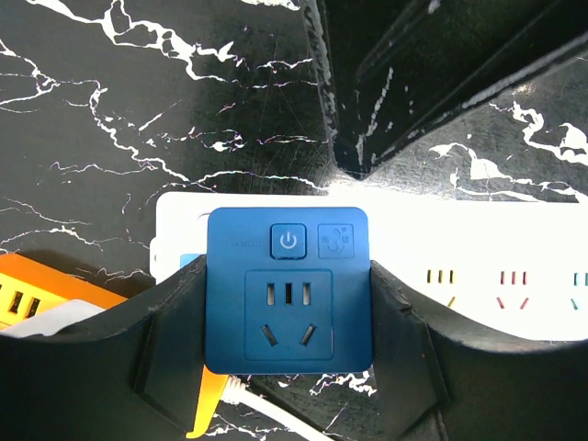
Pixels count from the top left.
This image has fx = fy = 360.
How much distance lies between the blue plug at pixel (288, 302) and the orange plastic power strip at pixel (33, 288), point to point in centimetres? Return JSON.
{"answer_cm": 15.3}
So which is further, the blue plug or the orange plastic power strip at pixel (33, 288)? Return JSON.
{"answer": "orange plastic power strip"}
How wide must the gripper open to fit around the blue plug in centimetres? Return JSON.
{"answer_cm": 5.8}
